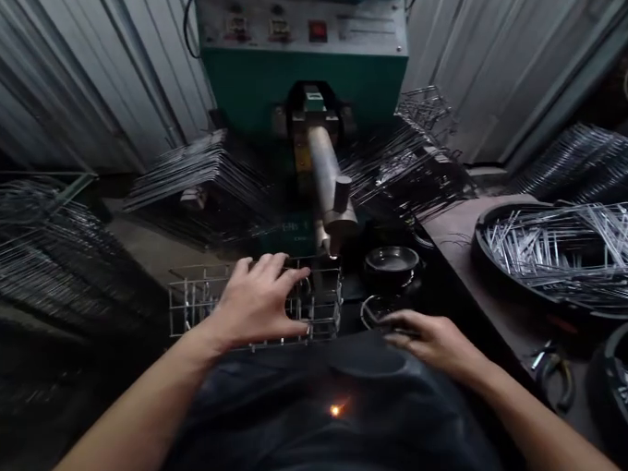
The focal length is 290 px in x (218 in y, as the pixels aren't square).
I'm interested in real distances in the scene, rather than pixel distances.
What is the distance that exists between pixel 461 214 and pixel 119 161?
150.0 centimetres

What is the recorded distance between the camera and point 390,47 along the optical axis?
0.453 metres

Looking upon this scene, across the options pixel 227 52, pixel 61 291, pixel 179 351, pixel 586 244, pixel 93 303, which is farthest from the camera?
pixel 93 303

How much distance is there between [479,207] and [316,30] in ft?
2.354

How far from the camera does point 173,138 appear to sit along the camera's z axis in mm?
1283

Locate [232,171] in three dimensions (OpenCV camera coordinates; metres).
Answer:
(-0.138, -0.149, 0.509)

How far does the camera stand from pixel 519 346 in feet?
1.851

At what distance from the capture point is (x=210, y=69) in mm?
484

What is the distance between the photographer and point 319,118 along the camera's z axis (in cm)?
49.1

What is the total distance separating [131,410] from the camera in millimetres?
290

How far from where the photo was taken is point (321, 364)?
545 millimetres

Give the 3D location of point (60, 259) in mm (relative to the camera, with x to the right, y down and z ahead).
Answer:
(-541, 60, 718)

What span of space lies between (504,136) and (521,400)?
1.677 metres

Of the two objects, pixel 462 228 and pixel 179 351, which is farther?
pixel 462 228

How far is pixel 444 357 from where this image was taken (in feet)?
1.039

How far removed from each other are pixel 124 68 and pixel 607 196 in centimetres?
198.4

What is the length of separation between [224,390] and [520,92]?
1736 mm

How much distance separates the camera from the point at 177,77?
3.321ft

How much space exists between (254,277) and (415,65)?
1.226 m

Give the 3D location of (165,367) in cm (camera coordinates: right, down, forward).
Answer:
(-13.4, 15.8, 31.0)

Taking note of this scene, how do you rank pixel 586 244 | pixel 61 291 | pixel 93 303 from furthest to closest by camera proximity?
pixel 93 303 > pixel 61 291 > pixel 586 244

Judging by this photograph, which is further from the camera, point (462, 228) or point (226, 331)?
point (462, 228)

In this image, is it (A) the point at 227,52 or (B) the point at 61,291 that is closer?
(A) the point at 227,52
